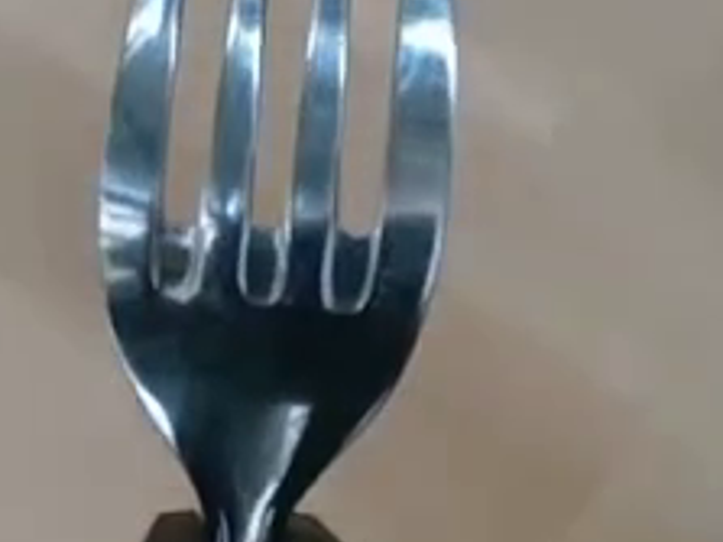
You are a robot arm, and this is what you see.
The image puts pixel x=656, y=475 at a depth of 9.7 inches.
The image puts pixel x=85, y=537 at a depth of 9.4 inches.
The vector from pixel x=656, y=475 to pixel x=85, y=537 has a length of 5.1 inches.
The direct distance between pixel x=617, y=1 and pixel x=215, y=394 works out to 6.3 inches.
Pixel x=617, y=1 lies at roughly 9.1 inches from the camera.
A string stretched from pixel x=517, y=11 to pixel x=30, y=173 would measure 4.1 inches.
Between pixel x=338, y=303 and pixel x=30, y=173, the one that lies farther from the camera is pixel x=30, y=173.
